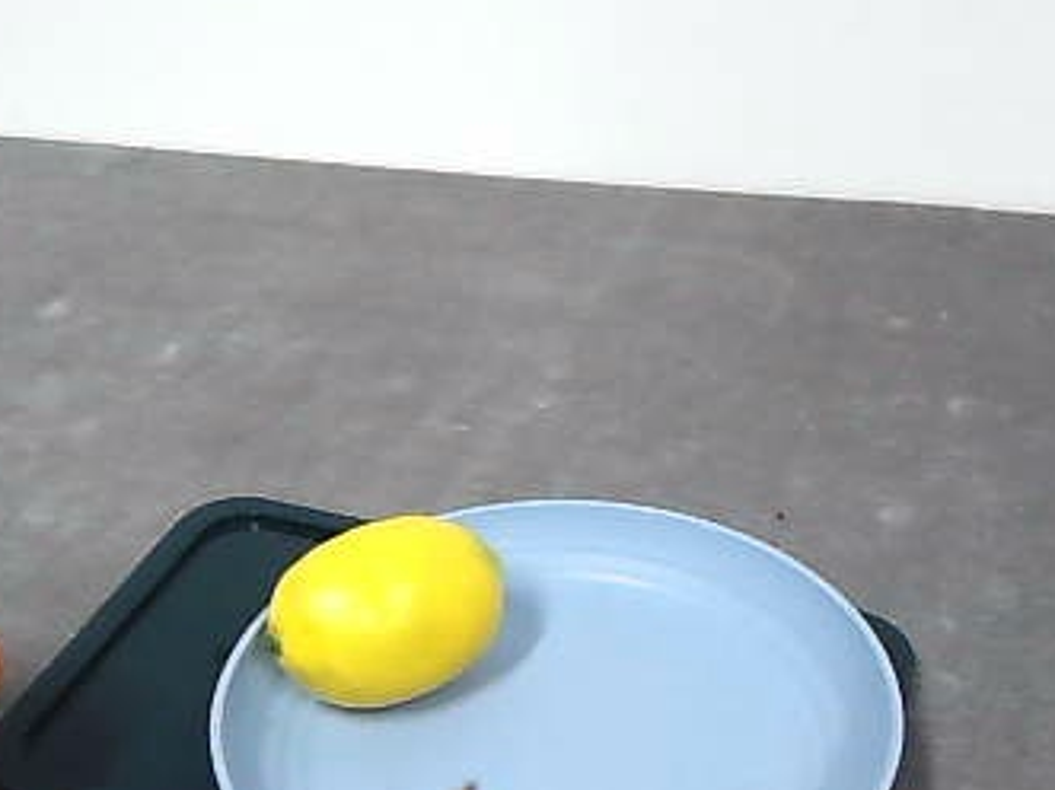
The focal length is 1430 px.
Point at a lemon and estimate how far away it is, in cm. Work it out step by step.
Pixel: (387, 613)
Opposite edges: (285, 663), (496, 557)
Size in pixels = √((496 - 285)² + (663 - 557)²) = 236 px
Physical size ≈ 7.2 cm
Distance = focal length × physical size / size in pixels = 1430 × 7.2 / 236 = 43.6 cm
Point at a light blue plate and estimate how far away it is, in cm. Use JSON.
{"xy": [677, 724], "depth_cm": 43.7}
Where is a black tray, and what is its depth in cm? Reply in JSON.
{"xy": [103, 756], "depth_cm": 44.7}
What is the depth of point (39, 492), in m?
0.580
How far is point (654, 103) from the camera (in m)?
0.759
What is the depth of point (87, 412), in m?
0.627
